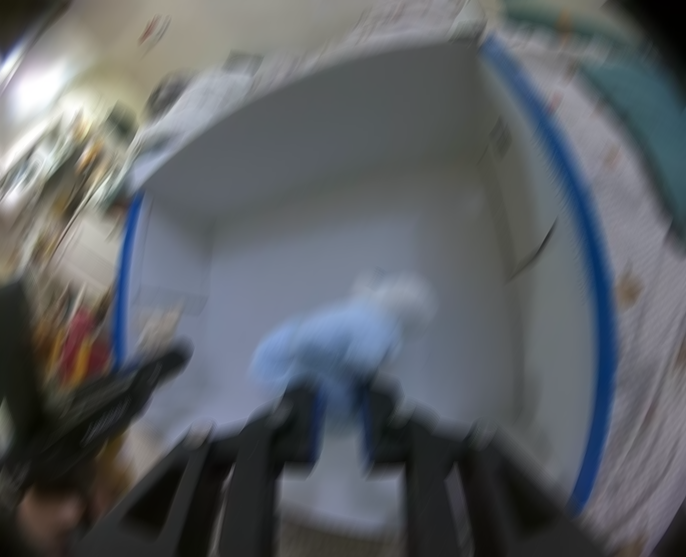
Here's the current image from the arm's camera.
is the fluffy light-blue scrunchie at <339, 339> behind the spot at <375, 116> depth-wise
No
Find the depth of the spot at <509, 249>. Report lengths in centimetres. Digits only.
17
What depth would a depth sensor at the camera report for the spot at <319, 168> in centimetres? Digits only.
22
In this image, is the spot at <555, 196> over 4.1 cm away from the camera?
Yes
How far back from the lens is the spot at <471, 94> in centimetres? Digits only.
12
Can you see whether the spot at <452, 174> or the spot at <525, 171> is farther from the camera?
spot at <452, 174>
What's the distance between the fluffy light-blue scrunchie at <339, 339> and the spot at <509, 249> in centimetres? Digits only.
15
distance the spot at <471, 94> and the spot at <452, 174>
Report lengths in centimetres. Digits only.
8
